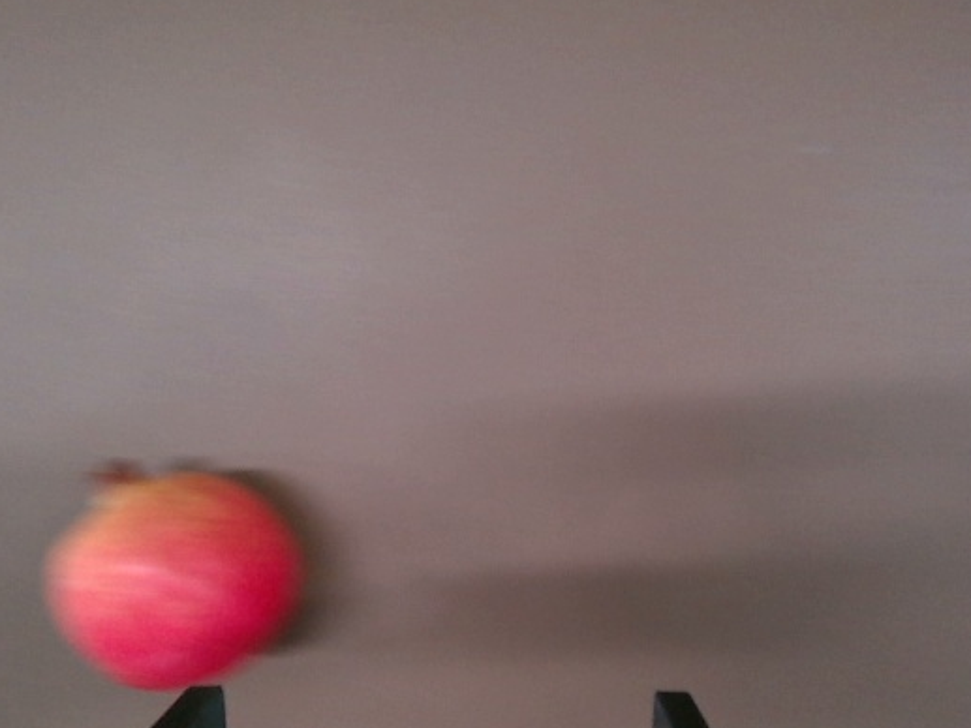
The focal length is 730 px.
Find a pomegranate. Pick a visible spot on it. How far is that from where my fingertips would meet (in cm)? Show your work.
Where the fingertips would meet: at (445, 708), depth ≈ 16.4 cm
Pomegranate: at (173, 582), depth ≈ 23.3 cm
Ahead = object depth - fingertip depth = 23.3 - 16.4 = 6.9 cm
Right of the fingertips ≈ -9.2 cm
Down from the fingertips ≈ -1.5 cm
Total distance = √(ahead² + right² + down²) = √(6.9² + (-9.2)² + (-1.5)²) = 11.6 cm
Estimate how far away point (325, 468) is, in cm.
29.8
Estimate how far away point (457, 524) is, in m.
0.299
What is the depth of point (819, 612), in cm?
29.6
